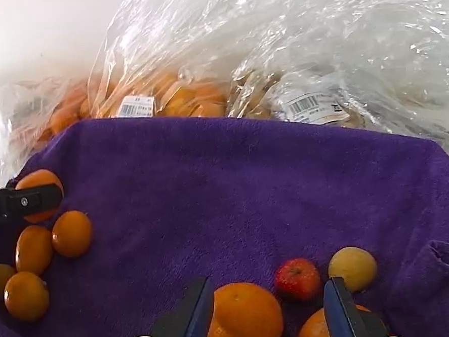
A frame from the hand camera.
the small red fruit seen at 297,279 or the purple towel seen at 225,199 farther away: The purple towel
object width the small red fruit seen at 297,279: 23 mm
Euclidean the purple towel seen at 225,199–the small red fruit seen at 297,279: 89 mm
